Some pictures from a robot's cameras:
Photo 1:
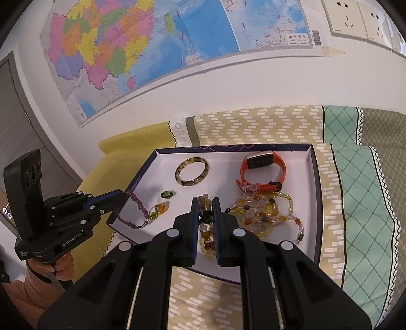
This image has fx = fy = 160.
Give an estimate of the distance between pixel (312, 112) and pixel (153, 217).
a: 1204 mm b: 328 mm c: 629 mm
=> b
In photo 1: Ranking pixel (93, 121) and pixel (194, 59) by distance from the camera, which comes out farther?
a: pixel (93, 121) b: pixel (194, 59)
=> a
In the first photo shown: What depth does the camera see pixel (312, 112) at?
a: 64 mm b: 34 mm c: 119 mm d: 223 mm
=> d
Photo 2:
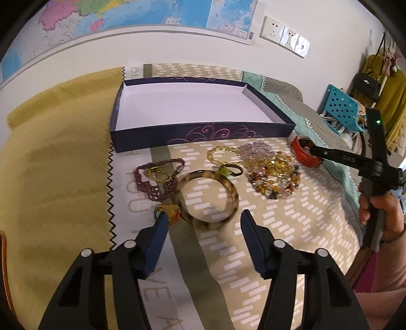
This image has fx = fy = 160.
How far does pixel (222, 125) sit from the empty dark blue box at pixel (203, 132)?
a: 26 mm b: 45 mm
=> a
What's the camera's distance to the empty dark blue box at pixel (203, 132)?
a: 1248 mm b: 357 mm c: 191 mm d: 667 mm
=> c
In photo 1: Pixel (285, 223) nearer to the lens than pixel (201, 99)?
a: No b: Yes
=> b
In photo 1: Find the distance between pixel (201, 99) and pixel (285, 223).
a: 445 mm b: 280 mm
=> b
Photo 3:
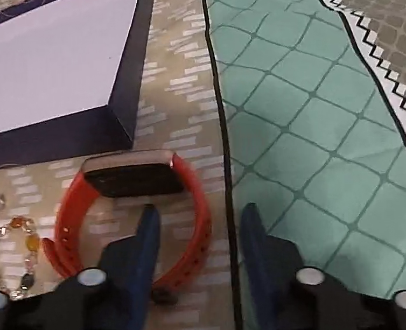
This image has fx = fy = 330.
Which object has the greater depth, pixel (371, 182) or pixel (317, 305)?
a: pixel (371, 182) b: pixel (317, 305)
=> a
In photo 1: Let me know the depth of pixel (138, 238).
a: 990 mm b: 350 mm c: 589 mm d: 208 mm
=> d
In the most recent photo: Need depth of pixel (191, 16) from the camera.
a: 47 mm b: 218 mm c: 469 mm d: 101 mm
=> b
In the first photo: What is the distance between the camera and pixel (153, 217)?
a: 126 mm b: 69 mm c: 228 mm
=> c
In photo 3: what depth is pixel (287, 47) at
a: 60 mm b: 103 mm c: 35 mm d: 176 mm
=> d
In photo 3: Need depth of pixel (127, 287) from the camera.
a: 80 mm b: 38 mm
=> a
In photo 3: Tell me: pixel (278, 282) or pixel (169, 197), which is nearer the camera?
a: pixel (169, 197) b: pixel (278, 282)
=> b
